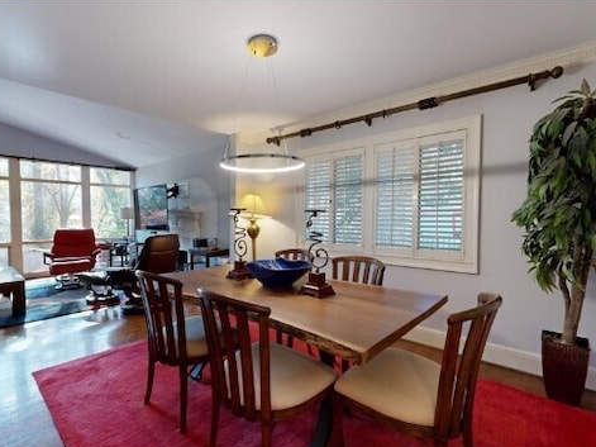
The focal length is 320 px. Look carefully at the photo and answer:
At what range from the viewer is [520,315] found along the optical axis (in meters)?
2.63

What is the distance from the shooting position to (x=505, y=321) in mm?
2685

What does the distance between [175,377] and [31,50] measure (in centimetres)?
262

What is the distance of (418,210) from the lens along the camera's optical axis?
3.06 m

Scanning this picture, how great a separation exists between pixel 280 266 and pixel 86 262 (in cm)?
417

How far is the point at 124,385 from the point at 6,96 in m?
5.14

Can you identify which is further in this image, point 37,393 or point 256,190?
point 256,190

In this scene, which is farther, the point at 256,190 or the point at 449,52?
the point at 256,190

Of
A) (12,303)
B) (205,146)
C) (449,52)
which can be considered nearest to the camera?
(449,52)

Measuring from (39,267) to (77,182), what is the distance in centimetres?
195

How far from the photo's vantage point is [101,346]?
2.79 m

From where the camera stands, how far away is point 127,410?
6.14 ft

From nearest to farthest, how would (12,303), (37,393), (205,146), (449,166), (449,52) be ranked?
(37,393) → (449,52) → (449,166) → (12,303) → (205,146)

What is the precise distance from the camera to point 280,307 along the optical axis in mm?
1604

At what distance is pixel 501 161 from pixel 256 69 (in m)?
2.09

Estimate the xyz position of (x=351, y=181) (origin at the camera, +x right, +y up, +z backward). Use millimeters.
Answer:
(551, 448, -3486)

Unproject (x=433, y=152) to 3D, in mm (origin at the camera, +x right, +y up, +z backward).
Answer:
(1194, 635, -2978)

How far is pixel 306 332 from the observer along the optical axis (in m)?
1.29

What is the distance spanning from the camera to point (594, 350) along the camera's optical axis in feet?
7.79

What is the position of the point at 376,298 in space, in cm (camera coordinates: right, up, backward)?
(43, -42, -183)

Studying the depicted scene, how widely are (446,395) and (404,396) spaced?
7.1 inches

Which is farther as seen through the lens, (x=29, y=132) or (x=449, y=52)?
(x=29, y=132)

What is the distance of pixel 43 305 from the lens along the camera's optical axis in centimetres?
394
